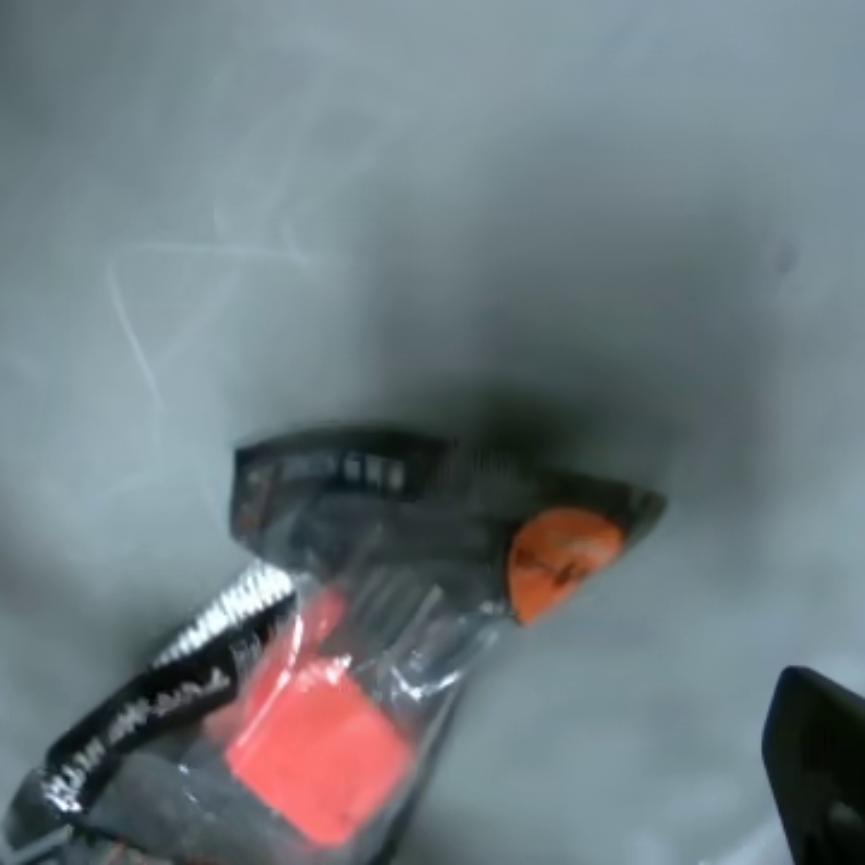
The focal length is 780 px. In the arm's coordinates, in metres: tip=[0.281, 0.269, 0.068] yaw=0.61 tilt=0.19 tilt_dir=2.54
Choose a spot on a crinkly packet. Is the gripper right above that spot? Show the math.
Crinkly packet: pixel (327, 630)
Where the gripper would land: (382, 611)
Offset right in the picture ≈ -0.008 m
Offset up in the picture ≈ -0.004 m
Picture right, in the arm's axes = (cos(yaw), sin(yaw)) = (cos(0.61), sin(0.61)) = (0.820, 0.573)
Picture up, in the arm's axes = (-sin(yaw), cos(yaw)) = (-0.573, 0.820)
Move = offset right × picture right + offset up × picture up = -0.008 × (0.820, 0.573) + (-0.004) × (-0.573, 0.820) = (-0.004, -0.008) m
Target = tip + move = (0.281, 0.269) + (-0.004, -0.008) = (0.277, 0.261) m
Length of the move = √((-0.004)² + (-0.008)²) = 0.009 m
Lined up (within 0.02 m)? 0.009 < 0.02, so yes
